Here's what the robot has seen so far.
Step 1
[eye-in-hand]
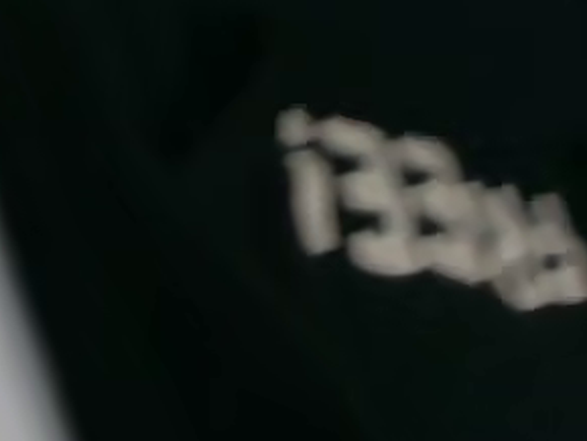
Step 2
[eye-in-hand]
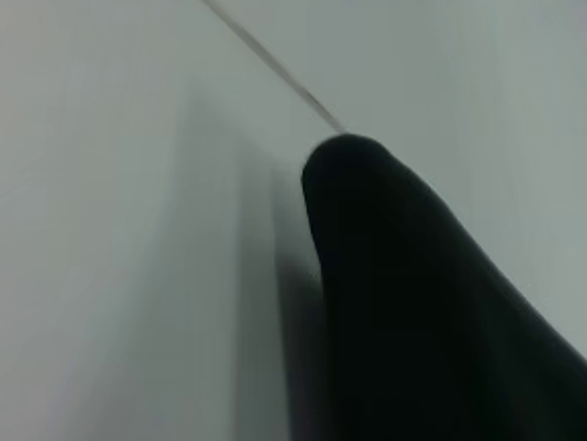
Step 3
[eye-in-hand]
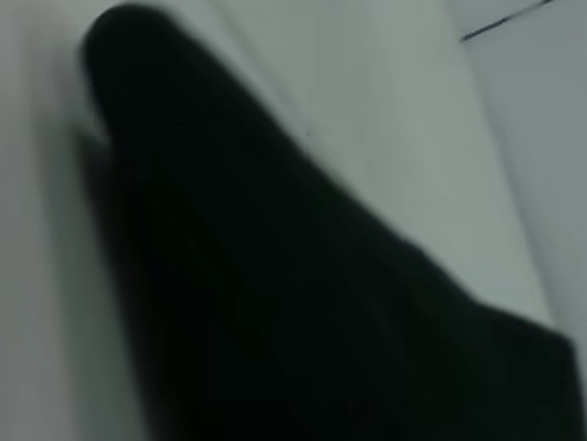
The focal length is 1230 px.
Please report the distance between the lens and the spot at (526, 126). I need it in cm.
Maybe 108.7 cm.
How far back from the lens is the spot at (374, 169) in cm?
Depth: 51.7 cm.
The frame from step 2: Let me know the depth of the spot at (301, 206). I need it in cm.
I'd say 32.1 cm.
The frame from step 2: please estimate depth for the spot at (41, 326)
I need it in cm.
Around 20.2 cm.
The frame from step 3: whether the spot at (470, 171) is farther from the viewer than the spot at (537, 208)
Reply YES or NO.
NO
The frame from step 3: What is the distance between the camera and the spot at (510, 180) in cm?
About 107.3 cm.
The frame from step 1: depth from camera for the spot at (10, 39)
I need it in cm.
I'd estimate 28.8 cm.
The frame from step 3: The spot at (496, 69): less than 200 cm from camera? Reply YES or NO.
YES
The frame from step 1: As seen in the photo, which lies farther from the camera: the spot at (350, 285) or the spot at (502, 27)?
That would be the spot at (502, 27).
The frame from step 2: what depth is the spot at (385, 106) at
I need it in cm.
Somewhere near 42.6 cm.
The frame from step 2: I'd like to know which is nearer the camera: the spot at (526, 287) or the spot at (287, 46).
That's the spot at (287, 46).
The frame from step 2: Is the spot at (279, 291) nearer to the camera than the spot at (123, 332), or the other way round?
Should be the spot at (123, 332).
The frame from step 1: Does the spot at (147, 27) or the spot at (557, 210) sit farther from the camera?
I think the spot at (557, 210).
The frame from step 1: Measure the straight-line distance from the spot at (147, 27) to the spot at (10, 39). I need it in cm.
Looks like 5.8 cm.
